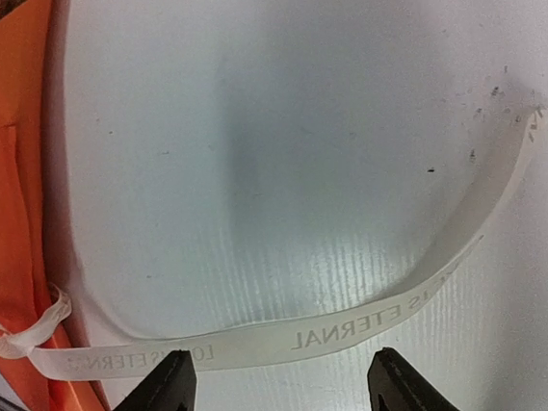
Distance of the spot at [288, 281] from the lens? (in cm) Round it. It's roughly 17 cm from the lens.
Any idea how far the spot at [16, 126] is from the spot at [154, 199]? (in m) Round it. Straight line: 0.10 m.
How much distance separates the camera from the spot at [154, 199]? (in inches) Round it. 7 in.
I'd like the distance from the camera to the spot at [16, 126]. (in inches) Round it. It's 6 in away.
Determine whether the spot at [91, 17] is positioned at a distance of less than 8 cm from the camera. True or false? false
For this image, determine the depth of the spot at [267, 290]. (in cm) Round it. About 18 cm.
